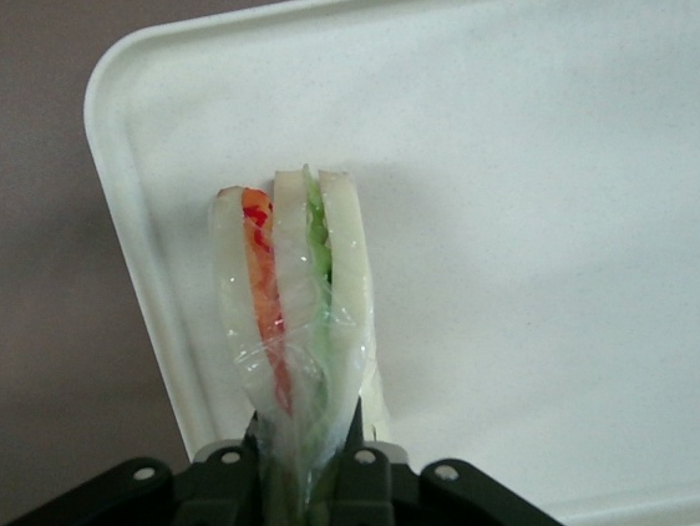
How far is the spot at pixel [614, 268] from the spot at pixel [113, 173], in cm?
21.3

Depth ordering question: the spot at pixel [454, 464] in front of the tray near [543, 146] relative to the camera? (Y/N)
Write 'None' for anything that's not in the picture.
Y

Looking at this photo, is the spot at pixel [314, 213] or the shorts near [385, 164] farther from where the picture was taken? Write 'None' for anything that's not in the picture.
None

